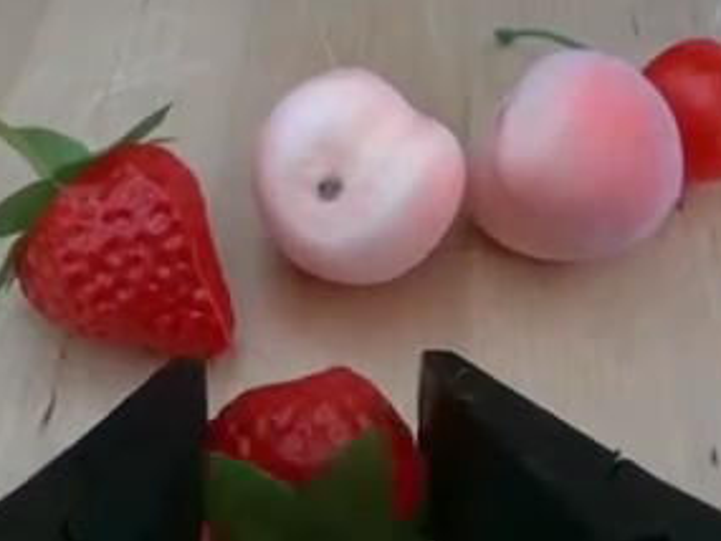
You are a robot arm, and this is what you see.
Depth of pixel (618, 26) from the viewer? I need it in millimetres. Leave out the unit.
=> 181
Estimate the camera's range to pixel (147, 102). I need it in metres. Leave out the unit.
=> 0.161
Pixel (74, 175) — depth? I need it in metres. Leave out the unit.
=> 0.114
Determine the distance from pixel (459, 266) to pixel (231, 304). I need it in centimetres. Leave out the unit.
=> 4.0
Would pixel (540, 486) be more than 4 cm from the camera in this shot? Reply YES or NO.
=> YES
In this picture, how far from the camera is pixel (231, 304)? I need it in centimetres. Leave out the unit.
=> 13.8
